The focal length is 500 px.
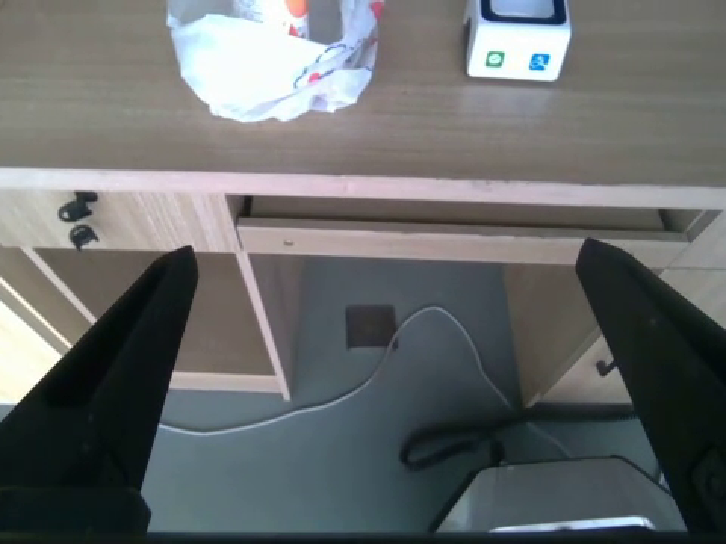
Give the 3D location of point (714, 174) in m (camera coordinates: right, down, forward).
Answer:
(0.321, -0.089, 0.482)

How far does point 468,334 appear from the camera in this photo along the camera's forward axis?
1.188 m

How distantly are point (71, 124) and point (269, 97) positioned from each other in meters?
0.208

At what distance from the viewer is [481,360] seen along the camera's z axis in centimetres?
115.4

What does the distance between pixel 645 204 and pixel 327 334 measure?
2.619ft

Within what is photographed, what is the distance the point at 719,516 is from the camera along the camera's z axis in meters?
0.085

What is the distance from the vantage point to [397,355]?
45.37 inches

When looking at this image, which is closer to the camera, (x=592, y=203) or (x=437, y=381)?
(x=592, y=203)

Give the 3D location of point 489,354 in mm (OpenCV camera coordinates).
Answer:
(283, 189, 1162)

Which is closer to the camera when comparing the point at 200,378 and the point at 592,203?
the point at 592,203

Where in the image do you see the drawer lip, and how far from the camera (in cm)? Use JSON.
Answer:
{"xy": [460, 239], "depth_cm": 57.3}

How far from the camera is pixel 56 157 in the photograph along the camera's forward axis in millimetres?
472

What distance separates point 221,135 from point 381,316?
0.763 m

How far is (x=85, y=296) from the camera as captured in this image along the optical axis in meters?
0.752

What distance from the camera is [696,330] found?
96 millimetres

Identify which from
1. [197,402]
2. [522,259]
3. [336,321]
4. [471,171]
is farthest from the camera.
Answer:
[336,321]

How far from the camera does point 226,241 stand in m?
0.584

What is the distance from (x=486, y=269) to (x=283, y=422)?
61.6cm
